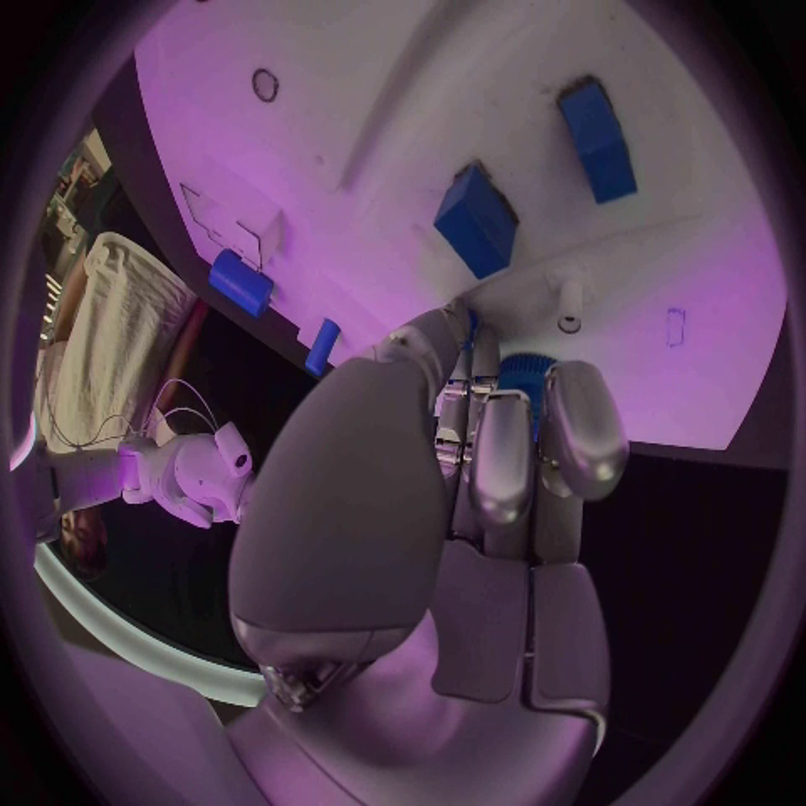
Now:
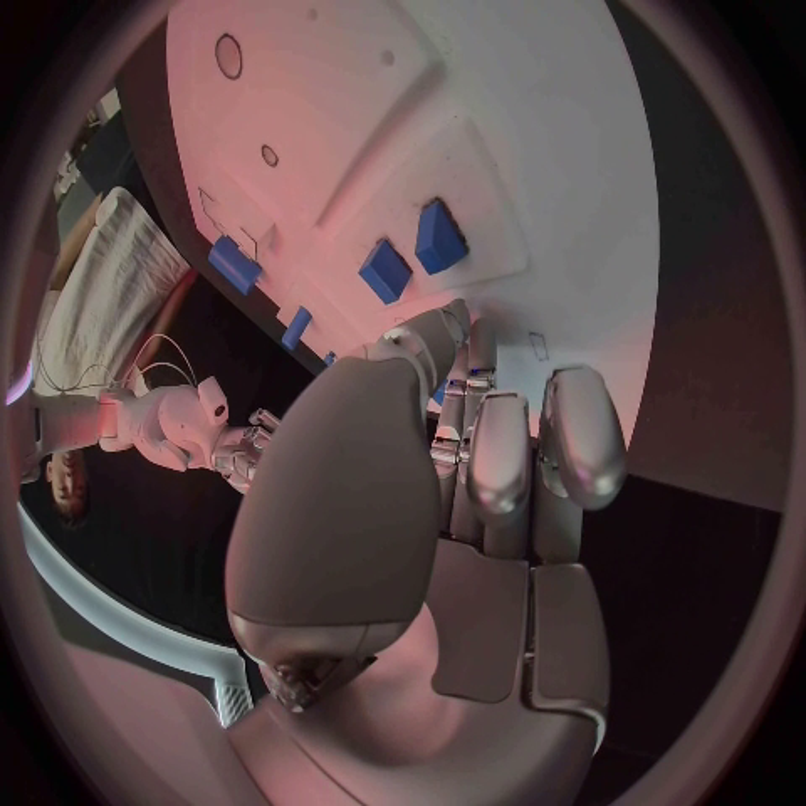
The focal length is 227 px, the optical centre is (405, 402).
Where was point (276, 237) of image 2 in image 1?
[284, 230]
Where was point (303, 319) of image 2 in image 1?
[329, 335]
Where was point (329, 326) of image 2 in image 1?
[364, 338]
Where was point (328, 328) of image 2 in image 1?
[362, 341]
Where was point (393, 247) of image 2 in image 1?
[487, 185]
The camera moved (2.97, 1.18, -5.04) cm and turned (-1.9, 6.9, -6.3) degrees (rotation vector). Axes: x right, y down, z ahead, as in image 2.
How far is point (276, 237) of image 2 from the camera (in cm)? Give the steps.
Match in image 1: (284, 230)
Lens distortion: too large to triangulate
Depth ≈ 15.6 cm
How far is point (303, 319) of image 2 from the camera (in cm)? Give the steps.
Match in image 1: (329, 335)
Lens distortion: too large to triangulate
Depth ≈ 21.9 cm
